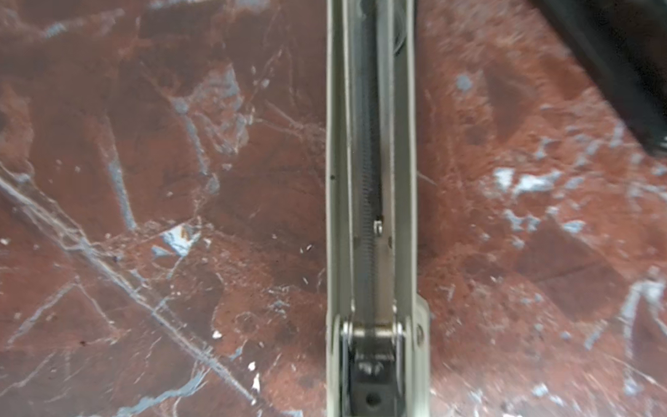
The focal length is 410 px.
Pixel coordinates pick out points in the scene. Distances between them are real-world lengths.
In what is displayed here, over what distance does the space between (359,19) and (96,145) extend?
0.330 ft

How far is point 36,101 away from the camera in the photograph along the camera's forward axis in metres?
0.154

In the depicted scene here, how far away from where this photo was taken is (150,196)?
0.482 feet

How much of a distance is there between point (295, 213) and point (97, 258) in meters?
0.072

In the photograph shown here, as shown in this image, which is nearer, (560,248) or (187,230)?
(560,248)

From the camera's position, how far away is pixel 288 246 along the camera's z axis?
0.138m

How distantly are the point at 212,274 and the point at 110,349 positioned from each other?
0.149ft

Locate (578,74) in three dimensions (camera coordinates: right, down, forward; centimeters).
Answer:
(7.5, -3.8, 12.3)

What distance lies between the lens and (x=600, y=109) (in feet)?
0.398

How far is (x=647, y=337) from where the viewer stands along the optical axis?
0.119 metres

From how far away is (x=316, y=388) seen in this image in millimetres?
137

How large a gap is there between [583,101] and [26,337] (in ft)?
0.666

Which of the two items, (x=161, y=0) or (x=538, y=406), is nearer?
(x=538, y=406)

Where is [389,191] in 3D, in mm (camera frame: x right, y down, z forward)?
(15, -4, 106)

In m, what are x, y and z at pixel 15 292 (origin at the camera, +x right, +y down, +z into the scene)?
(-0.113, 0.028, 0.156)

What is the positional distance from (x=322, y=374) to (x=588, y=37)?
12.6cm

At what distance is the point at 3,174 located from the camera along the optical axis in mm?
156

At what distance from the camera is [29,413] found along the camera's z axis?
156 mm

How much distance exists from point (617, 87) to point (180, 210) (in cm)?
14.1

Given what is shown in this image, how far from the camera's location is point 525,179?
12.5 cm

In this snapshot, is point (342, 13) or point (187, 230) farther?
point (187, 230)
